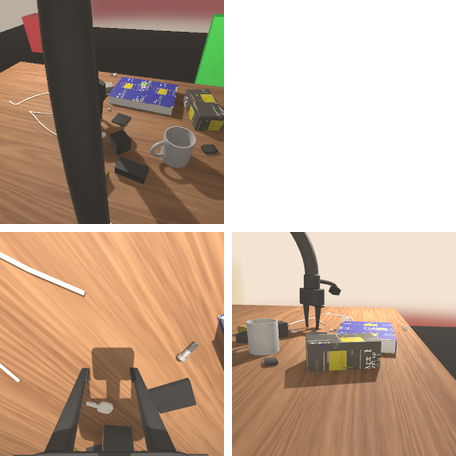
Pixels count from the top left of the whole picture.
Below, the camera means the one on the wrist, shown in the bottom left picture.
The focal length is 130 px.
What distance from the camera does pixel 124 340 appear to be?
0.452 ft

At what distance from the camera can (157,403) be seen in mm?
182

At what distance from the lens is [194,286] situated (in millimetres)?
111

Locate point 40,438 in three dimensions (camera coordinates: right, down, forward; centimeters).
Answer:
(-13.4, 17.7, 24.7)

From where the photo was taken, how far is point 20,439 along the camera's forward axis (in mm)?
250

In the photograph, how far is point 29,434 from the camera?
0.786 ft

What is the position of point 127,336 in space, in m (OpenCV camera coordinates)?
(0.016, -0.008, 0.136)

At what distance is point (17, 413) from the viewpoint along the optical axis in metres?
0.21

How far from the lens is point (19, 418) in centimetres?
21.4

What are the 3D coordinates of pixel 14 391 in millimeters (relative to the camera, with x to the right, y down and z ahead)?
(-135, 66, 181)

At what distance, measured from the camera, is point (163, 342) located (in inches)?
5.47

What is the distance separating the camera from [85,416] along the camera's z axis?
20.8 cm
